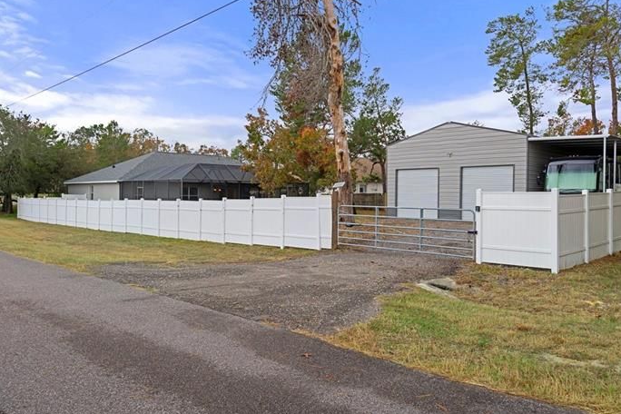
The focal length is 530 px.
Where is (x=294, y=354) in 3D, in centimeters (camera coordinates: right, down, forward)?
(-14, 134, 478)

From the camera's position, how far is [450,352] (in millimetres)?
4718

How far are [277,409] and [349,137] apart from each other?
3048cm

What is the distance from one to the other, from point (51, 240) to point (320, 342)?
1757 cm

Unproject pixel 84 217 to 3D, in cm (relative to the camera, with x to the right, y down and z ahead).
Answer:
(-1119, 53, 2667)

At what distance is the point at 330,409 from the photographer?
3.48m

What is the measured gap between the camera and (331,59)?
1700 cm

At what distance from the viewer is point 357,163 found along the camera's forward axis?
37947mm

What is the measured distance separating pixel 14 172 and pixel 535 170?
34.1 meters

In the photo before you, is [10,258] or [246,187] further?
[246,187]

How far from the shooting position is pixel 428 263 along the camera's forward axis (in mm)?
10854

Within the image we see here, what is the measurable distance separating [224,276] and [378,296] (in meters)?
3.40

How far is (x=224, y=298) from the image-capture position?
7565 mm

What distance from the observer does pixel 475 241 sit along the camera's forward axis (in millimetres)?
10838

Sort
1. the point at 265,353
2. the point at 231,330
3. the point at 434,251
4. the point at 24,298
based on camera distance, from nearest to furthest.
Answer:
the point at 265,353
the point at 231,330
the point at 24,298
the point at 434,251

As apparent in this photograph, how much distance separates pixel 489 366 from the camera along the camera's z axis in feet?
14.1

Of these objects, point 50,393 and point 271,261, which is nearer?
point 50,393

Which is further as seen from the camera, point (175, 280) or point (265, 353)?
point (175, 280)

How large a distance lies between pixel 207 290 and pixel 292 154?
882 inches

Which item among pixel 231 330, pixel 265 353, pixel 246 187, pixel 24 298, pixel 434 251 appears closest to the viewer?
pixel 265 353

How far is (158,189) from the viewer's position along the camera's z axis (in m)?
35.9

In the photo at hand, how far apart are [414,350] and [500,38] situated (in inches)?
1276

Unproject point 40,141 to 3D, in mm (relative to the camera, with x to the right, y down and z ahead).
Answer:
(-20072, -4894, 40152)
